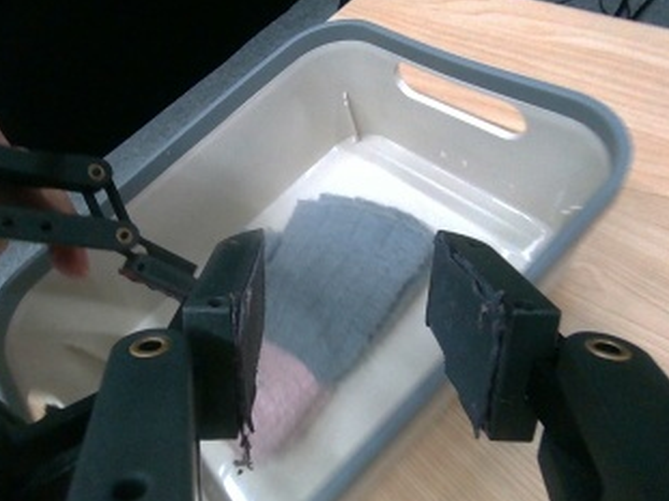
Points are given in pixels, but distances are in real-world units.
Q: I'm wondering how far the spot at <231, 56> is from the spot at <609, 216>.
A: Roughly 135.4 centimeters.
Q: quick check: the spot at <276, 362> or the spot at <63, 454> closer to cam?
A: The spot at <63, 454>.
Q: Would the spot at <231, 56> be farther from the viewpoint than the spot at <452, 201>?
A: Yes.
